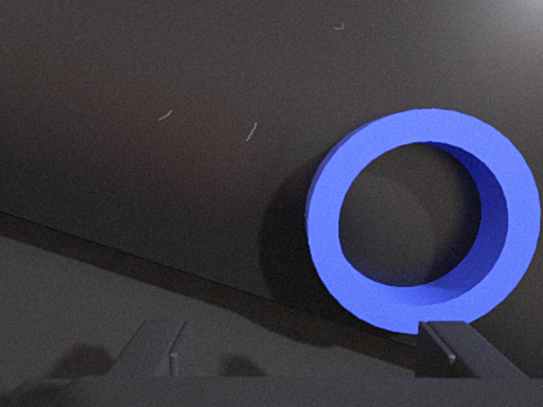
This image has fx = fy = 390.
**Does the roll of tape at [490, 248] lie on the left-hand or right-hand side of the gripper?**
Right.

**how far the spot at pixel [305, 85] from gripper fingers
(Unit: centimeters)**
12.8 cm.

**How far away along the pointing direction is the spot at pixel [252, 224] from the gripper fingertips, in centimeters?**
9.0 cm.

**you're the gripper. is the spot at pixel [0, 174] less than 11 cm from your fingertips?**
No.

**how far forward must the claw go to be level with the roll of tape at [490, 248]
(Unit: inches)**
2.8 in.

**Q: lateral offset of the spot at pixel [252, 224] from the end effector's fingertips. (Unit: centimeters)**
Left: 2.0 cm.

